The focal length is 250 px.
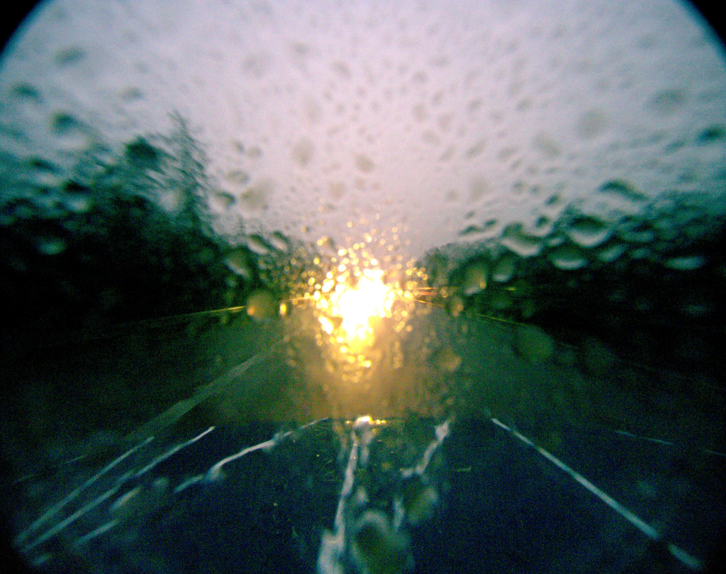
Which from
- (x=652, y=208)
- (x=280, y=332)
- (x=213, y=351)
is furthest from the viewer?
(x=652, y=208)

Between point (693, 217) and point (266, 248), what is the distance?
66.7 meters

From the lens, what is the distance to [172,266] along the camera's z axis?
36.4m

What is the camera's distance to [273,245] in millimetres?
52215

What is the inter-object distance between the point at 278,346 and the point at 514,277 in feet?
196

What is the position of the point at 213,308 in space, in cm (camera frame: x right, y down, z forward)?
(-1120, 138, 1889)

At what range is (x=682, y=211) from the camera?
34.4 metres

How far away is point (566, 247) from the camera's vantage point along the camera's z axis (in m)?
44.8

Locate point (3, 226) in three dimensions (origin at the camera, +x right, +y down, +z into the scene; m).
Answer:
(-29.56, -5.21, 20.87)

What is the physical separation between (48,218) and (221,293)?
52.5 feet

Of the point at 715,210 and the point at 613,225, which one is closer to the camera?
the point at 715,210

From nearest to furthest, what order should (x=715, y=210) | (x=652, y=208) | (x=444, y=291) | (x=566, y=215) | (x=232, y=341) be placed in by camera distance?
(x=232, y=341) < (x=444, y=291) < (x=715, y=210) < (x=652, y=208) < (x=566, y=215)

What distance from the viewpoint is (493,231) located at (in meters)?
66.9

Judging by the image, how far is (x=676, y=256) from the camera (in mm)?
27707

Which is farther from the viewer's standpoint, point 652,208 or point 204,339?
point 652,208

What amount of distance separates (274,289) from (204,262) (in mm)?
11528

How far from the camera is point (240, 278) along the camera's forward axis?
2380 cm

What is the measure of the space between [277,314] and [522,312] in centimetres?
1458

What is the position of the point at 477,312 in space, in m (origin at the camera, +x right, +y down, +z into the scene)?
(5.85, 1.15, 13.16)

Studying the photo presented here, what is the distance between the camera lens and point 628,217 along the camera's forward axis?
41.8 metres

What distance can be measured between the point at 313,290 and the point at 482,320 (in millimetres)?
40958

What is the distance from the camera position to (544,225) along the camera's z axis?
57473mm

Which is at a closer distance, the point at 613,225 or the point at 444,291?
the point at 444,291
